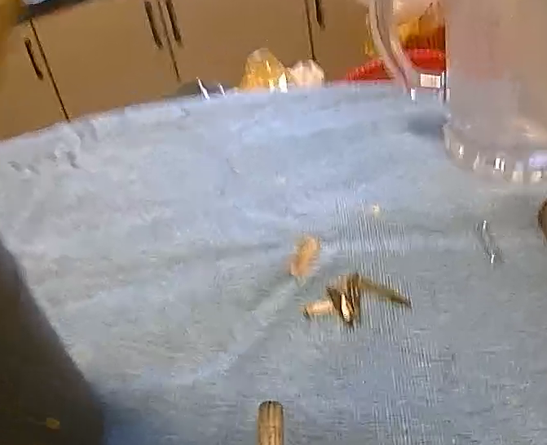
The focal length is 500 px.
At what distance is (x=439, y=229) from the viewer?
0.234 meters

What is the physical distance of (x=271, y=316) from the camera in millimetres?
199

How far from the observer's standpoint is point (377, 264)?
0.713ft

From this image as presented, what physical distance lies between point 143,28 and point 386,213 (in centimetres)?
122.8

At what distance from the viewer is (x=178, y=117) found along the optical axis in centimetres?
38.4

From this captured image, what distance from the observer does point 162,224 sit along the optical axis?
265mm

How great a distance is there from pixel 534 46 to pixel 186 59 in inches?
47.67

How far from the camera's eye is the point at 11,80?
1351mm

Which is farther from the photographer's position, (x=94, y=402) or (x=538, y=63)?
(x=538, y=63)

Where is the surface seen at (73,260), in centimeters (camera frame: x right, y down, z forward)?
(-10.5, 1.5, 25.2)

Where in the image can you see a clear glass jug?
(509, 51)

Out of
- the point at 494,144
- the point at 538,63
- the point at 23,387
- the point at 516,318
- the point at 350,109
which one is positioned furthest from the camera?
the point at 350,109

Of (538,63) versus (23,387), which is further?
(538,63)

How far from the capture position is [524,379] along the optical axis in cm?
16.1

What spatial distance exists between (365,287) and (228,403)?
0.251 feet

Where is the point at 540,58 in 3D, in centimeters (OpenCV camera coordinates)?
(13.7, -9.8, 23.2)

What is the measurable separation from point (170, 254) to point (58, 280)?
0.061 metres

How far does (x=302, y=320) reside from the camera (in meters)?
0.195
